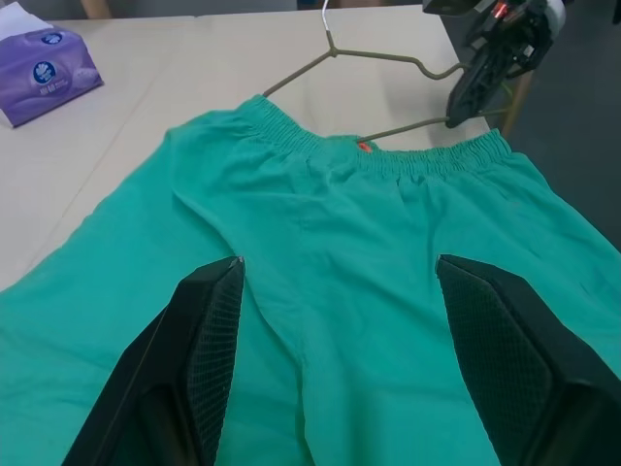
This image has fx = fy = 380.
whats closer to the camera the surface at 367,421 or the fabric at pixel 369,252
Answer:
the surface at 367,421
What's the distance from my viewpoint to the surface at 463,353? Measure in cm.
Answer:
9.1 cm
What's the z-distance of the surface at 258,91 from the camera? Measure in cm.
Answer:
44.2 cm
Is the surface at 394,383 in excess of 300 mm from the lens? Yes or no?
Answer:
no
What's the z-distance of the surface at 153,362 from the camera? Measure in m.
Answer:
0.063 m
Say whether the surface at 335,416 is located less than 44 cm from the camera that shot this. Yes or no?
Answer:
yes
